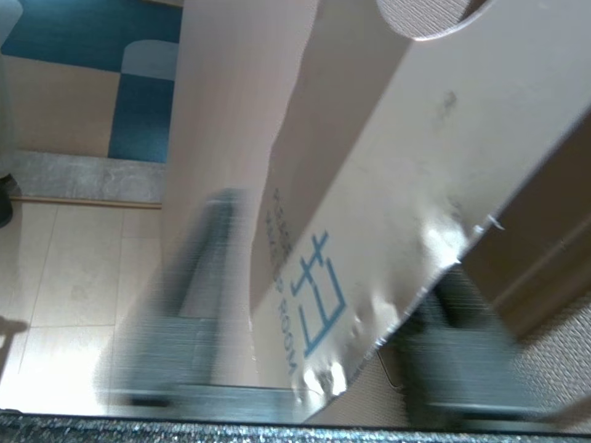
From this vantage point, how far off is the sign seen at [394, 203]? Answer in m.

0.070

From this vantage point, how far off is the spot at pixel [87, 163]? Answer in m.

1.299

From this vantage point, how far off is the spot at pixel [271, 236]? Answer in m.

0.133

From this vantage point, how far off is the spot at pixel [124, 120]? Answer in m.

1.533

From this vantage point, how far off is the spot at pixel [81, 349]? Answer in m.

0.906

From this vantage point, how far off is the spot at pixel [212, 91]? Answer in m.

0.542

